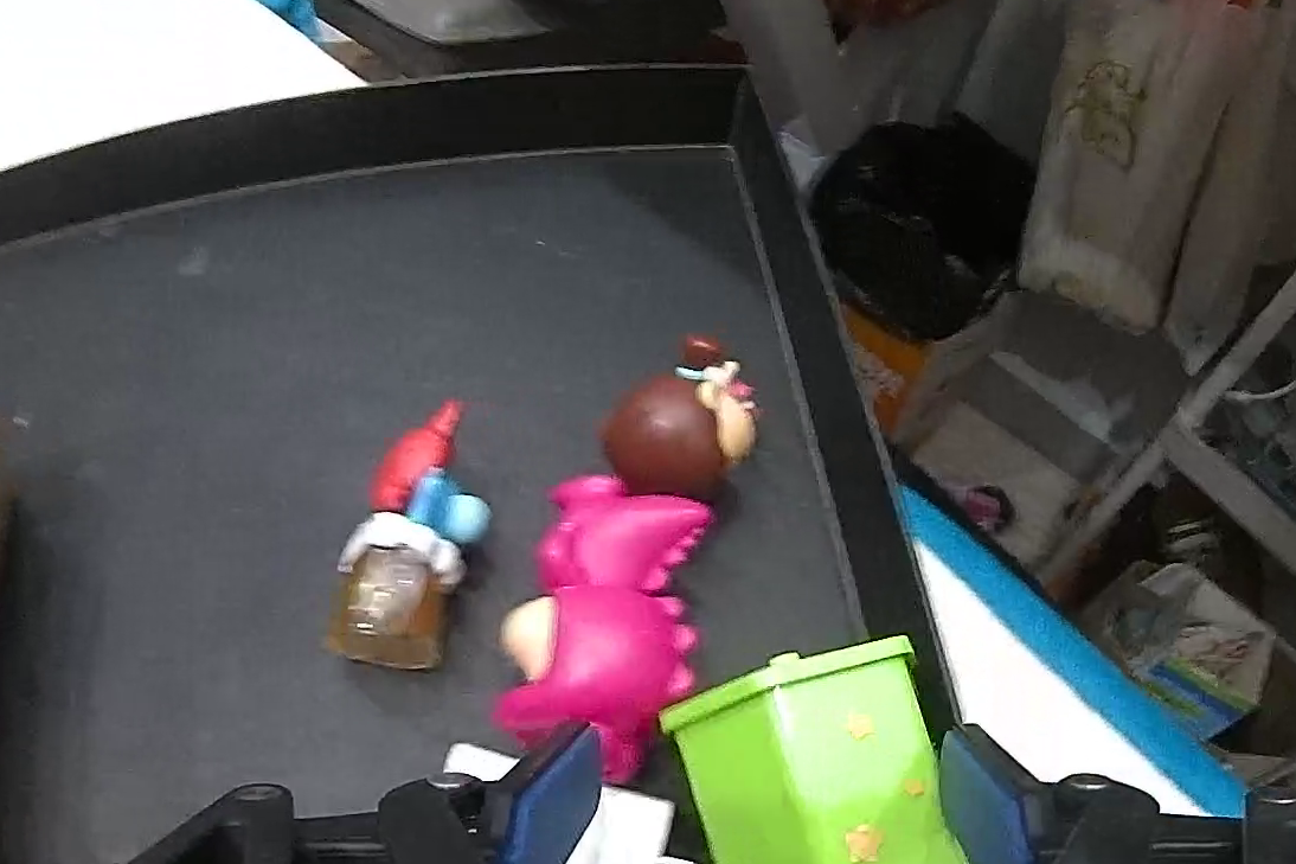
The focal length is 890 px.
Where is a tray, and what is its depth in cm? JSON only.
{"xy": [200, 320], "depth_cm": 22.3}
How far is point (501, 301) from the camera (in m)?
0.24
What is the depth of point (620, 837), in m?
0.17
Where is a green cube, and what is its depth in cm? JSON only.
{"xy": [806, 759], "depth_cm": 15.2}
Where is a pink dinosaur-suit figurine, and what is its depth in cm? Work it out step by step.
Location: (602, 646)
Edges: (539, 598), (687, 654)
Apparent span = sqrt((687 - 539)**2 + (654 - 598)**2) = 158 px
Real span ~ 3.3 cm
Depth = focal length * real span / apparent span = 890 * 3.3 / 158 = 18.6 cm
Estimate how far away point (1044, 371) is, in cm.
81.7
